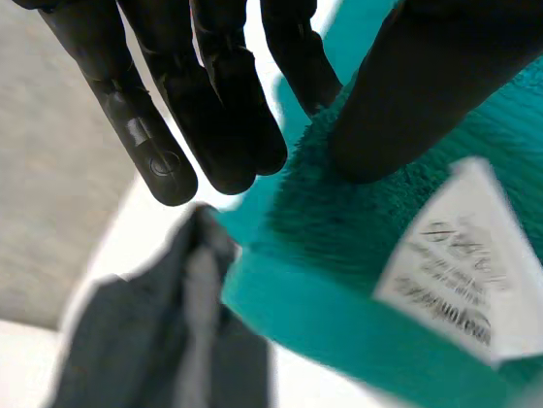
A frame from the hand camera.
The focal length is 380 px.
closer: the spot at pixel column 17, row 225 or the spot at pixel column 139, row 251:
the spot at pixel column 139, row 251
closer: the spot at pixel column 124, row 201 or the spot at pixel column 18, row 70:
the spot at pixel column 18, row 70
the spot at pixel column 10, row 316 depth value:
63.3cm
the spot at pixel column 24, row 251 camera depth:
62.3cm
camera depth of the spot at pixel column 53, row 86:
58.8cm
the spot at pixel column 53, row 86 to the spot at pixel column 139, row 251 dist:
30.2cm
